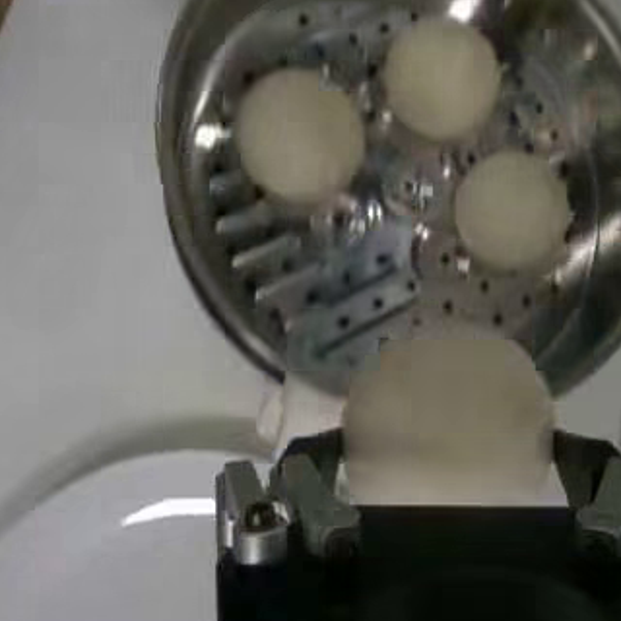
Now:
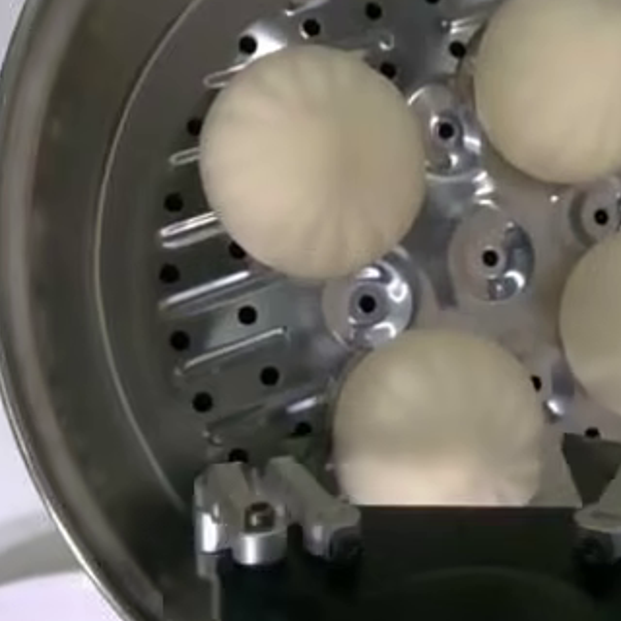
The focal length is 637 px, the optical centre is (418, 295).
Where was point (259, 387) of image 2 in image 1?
[282, 273]
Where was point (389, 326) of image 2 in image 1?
[354, 229]
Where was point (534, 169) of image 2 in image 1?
[427, 134]
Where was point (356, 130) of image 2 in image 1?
[326, 109]
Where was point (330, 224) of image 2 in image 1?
[319, 159]
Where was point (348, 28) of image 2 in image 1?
[306, 62]
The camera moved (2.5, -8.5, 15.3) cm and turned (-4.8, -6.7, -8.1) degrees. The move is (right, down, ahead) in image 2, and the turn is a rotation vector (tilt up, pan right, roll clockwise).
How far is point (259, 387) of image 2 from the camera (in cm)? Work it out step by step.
Same point in image 1: (282, 273)
Lens distortion: small
Without the rotation = (282, 273) rotated by (4.8, 6.7, 8.1) degrees = (366, 207)
Parallax in y = 207 - 387 = -180 px
Pixels from centre = 207 - 295 = -88 px
Depth = (focal length · move down - pixels from centre · move ahead) / parallax = (637 · (-8.5) - (-88) · 15.3) / (-180) = (-5414.5 - (-1346.4)) / (-180) = -4068.1 / (-180) = 22.6 cm
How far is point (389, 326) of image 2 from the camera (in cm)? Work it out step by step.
Same point in image 1: (354, 229)
Lens distortion: small
Without the rotation = (354, 229) rotated by (4.8, 6.7, 8.1) degrees = (442, 172)
Parallax in y = 172 - 326 = -154 px
Pixels from centre = 172 - 295 = -123 px
Depth = (focal length · move down - pixels from centre · move ahead) / parallax = (637 · (-8.5) - (-123) · 15.3) / (-154) = (-5414.5 - (-1881.9)) / (-154) = -3532.6 / (-154) = 22.9 cm
